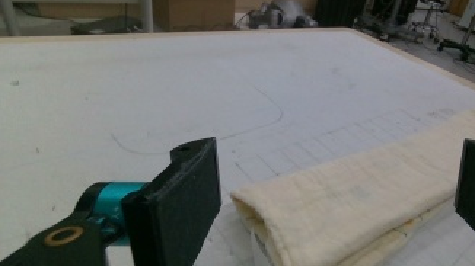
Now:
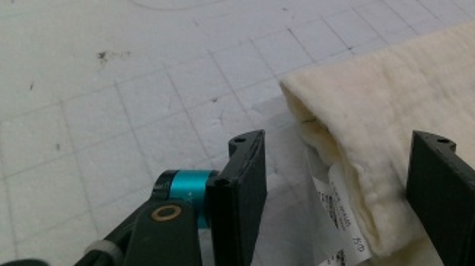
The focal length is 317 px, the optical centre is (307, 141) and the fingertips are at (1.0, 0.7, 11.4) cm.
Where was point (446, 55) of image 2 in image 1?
[334, 174]
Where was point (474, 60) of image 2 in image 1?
[351, 176]
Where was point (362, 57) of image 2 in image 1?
[283, 179]
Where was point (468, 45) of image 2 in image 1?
[348, 168]
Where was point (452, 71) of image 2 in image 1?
[338, 183]
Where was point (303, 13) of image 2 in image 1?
[246, 153]
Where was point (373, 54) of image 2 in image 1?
[290, 177]
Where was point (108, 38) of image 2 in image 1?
[110, 174]
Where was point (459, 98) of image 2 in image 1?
[342, 197]
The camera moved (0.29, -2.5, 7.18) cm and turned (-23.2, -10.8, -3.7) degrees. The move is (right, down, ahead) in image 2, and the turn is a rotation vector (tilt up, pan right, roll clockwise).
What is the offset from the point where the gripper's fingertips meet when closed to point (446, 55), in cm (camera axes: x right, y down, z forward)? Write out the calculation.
Match in image 1: (334, 174)
Lens distortion: small
Corrected for the turn = (334, 174) rotated by (23.2, 10.8, 3.7) degrees = (401, 45)
Parallax in x = 401 − 446 = -45 px
Pixels from centre = 401 − 307 = 94 px
Depth = (focal length × move right − pixels from centre × move ahead) ÷ parallax = (317 × 0.29 − 94 × 7.18) ÷ (-45) = (91.93 − 674.92) ÷ (-45) = -582.99 ÷ (-45) = 13.0 cm
Right of the camera = (x − centre x) × depth ÷ focal length = (446 − 307) × 13.0 ÷ 317 = 5.7 cm
Down from the camera = (y − centre y) × depth ÷ focal length = (55 − 141) × 13.0 ÷ 317 = -3.5 cm
Offset = (right, down, depth) − fingertips = (5.7, -3.5, 13.0) − (1.0, 0.7, 11.4) = (4.7, -4.2, 1.6) cm
If I closed now, would that point be between the fingertips? no
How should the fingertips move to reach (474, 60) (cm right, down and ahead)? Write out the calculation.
Match in image 1: (351, 176)
Lens distortion: small
Corrected for the turn = (351, 176) rotated by (23.2, 10.8, 3.7) degrees = (420, 48)
Parallax in x = 420 − 474 = -54 px
Pixels from centre = 420 − 307 = 113 px
Depth = (focal length × move right − pixels from centre × move ahead) ÷ parallax = (317 × 0.29 − 113 × 7.18) ÷ (-54) = (91.93 − 811.34) ÷ (-54) = -719.41 ÷ (-54) = 13.3 cm
Right of the camera = (x − centre x) × depth ÷ focal length = (474 − 307) × 13.3 ÷ 317 = 7.0 cm
Down from the camera = (y − centre y) × depth ÷ focal length = (60 − 141) × 13.3 ÷ 317 = -3.4 cm
Offset = (right, down, depth) − fingertips = (7.0, -3.4, 13.3) − (1.0, 0.7, 11.4) = (6.0, -4.1, 1.9) cm
If I closed now, would that point be between the fingertips? no
